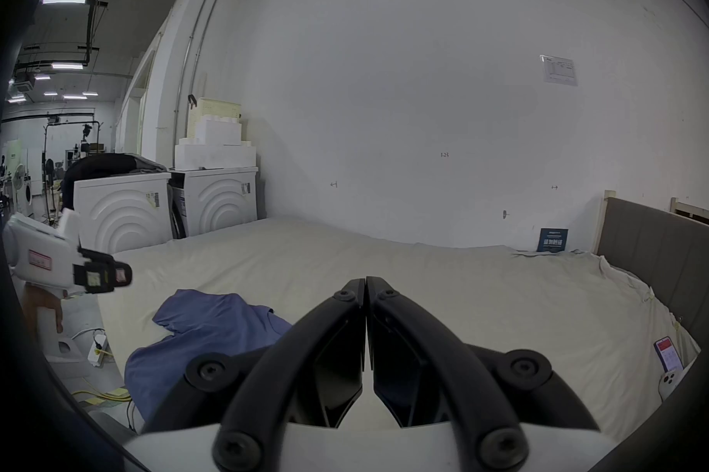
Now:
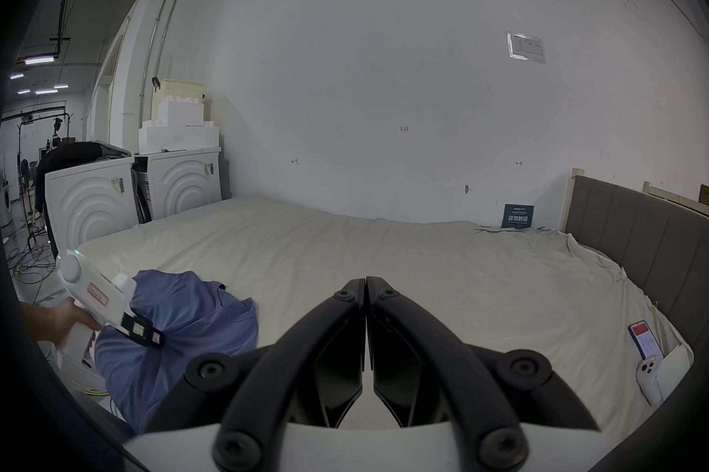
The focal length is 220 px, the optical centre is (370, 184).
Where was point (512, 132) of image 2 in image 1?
[547, 156]
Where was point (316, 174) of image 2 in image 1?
[355, 197]
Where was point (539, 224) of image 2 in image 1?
[572, 248]
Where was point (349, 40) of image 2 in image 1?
[387, 65]
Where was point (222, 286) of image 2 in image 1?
[271, 310]
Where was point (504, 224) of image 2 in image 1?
[540, 248]
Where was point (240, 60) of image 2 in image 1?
[277, 82]
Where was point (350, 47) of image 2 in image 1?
[389, 73]
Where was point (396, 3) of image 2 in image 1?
[432, 28]
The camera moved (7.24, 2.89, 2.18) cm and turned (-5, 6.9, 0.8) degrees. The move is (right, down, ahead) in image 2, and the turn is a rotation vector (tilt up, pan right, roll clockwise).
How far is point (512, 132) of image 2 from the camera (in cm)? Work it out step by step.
Match in image 1: (547, 156)
Lens distortion: too large to triangulate
Depth by eye ≈ 93.3 cm
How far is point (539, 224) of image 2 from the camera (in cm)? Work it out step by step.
Match in image 1: (572, 248)
Lens distortion: too large to triangulate
Depth by eye ≈ 95.4 cm
